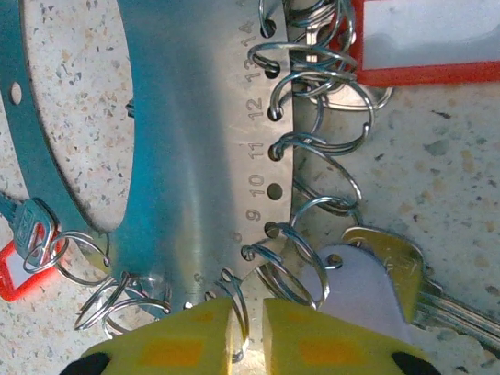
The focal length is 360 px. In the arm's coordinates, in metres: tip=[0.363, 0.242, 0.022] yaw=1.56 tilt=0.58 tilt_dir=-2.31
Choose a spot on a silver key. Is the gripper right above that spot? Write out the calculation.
Silver key: at (388, 267)
Spot straight below the gripper: (262, 301)
Gap right in the image ≈ 0.033 m
Gap up in the image ≈ 0.015 m
Image right, in the arm's axes = (cos(yaw), sin(yaw)) = (cos(1.56), sin(1.56)) = (0.011, 1.000)
Image up, in the arm's axes = (-sin(yaw), cos(yaw)) = (-1.000, 0.011)
Move = gap right * image right + gap up * image up = 0.033 * (0.011, 1.000) + 0.015 * (-1.000, 0.011) = (-0.015, 0.033) m
New position = tip + move = (0.363, 0.242) + (-0.015, 0.033) = (0.348, 0.275) m
Length of the move = sqrt((-0.015)^2 + 0.033^2) = 0.036 m
Lined up (within 0.02 m)? 0.036 >= 0.02, so no
